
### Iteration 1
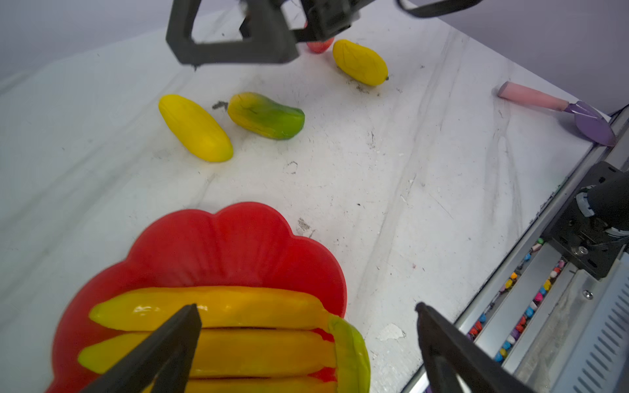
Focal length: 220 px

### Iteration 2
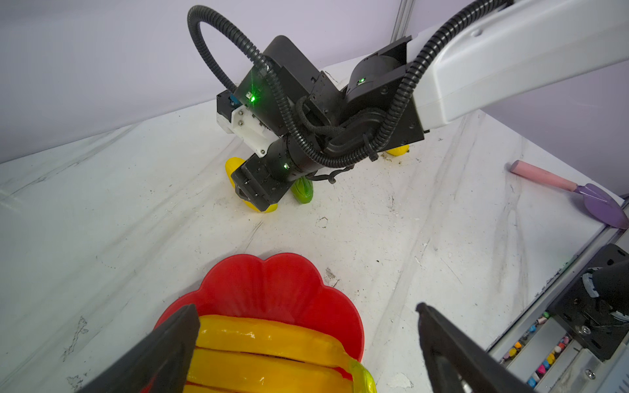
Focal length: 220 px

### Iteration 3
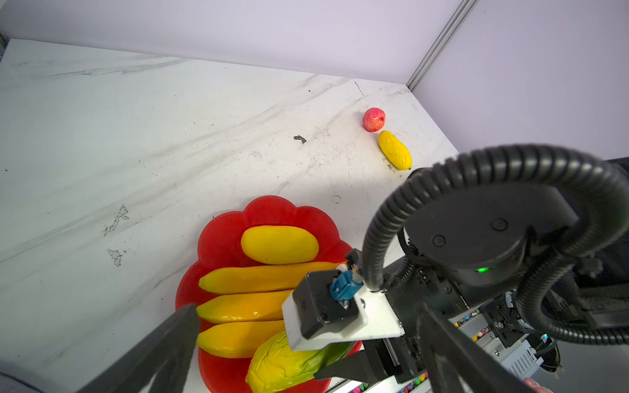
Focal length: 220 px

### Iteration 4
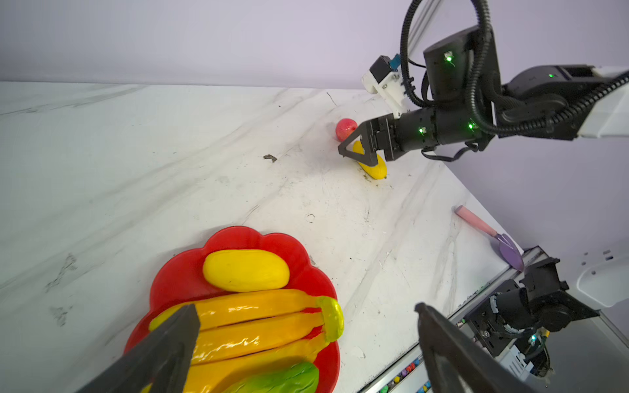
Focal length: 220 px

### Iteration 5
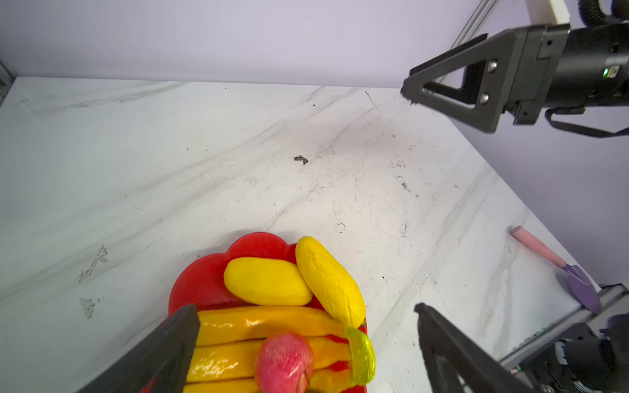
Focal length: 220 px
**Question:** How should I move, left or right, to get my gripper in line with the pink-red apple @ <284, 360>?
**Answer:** Left

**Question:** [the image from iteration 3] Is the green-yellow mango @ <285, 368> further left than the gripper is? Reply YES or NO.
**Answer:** YES

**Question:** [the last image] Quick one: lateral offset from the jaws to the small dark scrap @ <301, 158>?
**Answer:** Left by 0.013 metres

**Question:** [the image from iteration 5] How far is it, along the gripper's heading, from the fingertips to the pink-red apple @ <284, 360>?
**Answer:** 0.062 metres

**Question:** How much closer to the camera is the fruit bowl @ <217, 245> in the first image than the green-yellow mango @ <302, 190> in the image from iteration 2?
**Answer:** 0.157 metres

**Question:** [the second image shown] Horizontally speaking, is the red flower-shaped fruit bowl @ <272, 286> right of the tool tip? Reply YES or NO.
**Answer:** NO

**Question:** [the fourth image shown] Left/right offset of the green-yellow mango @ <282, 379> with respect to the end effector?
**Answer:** Left by 0.027 metres

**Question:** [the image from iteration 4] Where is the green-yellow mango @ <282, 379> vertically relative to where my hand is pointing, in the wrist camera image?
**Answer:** Down by 0.187 metres

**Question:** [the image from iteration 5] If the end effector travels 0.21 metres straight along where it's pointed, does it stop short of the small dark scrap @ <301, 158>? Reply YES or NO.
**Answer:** YES

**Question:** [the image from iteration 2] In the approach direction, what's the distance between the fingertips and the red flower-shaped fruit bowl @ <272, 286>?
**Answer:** 0.165 metres

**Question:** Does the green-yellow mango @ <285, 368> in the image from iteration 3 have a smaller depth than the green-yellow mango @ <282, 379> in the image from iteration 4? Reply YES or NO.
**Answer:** YES

